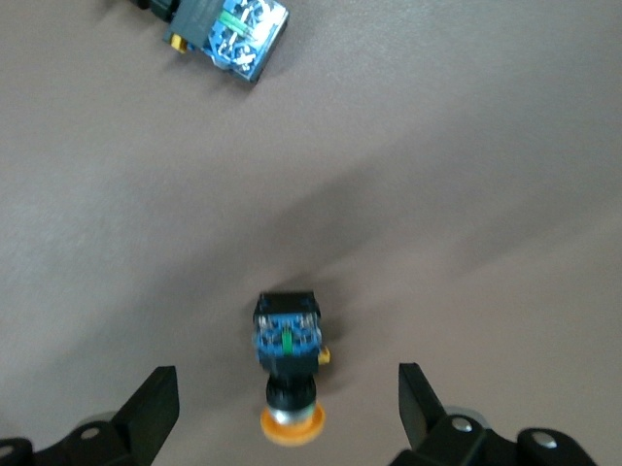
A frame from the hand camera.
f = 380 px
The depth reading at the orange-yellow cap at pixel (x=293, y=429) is 8.4 in.
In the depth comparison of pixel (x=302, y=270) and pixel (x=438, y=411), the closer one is pixel (x=438, y=411).
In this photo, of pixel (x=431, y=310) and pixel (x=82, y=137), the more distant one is pixel (x=431, y=310).
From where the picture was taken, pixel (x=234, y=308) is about 8.8 in away.
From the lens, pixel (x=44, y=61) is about 7.1 in away.
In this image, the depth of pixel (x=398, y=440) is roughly 10.1 in.
